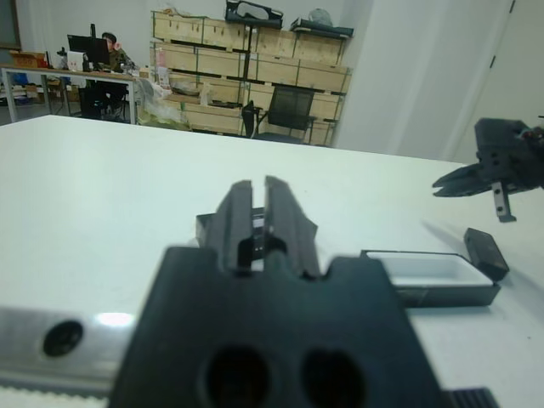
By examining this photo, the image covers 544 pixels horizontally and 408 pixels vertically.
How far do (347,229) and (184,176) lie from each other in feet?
0.80

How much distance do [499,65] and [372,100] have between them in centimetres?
108.3

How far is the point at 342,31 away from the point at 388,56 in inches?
20.44

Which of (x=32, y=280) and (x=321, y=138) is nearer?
(x=32, y=280)

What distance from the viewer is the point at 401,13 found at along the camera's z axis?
7.029ft

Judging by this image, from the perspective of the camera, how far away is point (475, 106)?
2.36 meters

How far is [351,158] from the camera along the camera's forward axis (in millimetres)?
629

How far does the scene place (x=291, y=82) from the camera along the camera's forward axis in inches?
99.47

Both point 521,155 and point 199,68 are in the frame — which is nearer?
point 521,155

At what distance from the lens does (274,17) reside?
2331 millimetres

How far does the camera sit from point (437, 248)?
0.29 meters

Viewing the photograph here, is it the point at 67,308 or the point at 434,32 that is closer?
the point at 67,308

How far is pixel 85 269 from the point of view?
192 millimetres

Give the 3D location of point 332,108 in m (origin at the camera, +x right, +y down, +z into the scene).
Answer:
(0.769, -1.023, 2.629)

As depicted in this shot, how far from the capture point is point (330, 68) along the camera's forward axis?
2474 mm

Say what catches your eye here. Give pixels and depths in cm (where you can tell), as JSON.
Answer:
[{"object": "lid", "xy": [203, 228]}, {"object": "seated person", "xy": [116, 56], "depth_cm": 265.3}]

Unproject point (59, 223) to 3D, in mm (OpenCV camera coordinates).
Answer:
(-189, 17, 236)

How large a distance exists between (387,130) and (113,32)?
324.5 cm
